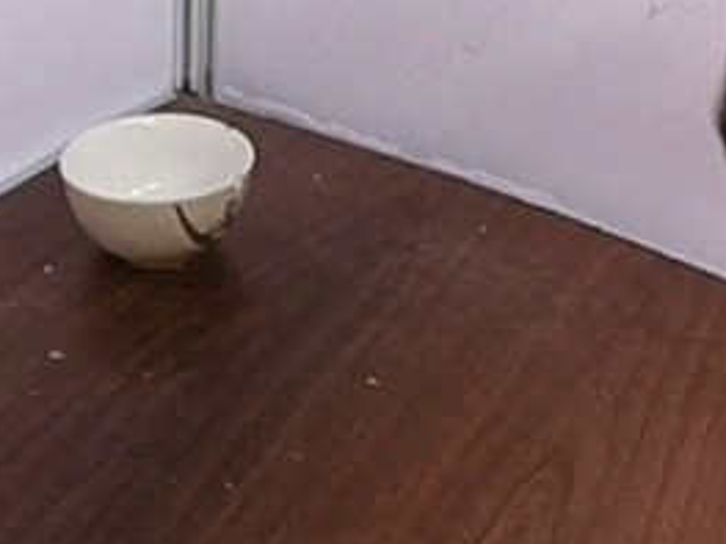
Q1. What depth would a depth sensor at the camera report for pixel (476,53)? Answer in cm.
A1. 72.6 cm

Q2. How far is pixel (390,407) from where the picture was taken? Answer in cm.
A2. 47.7 cm

Q3. Can you tell how far pixel (202,86) is from the camera? Answer in cm.
A3. 84.4 cm

Q4. How do pixel (409,233) and pixel (9,404) compare, which is closer to the camera?
A4. pixel (9,404)

Q5. Say the depth of pixel (321,457). Answer in cm.
A5. 44.1 cm

Q6. At what distance from the camera does pixel (120,214) appear? Answer in cm.
A6. 51.1 cm

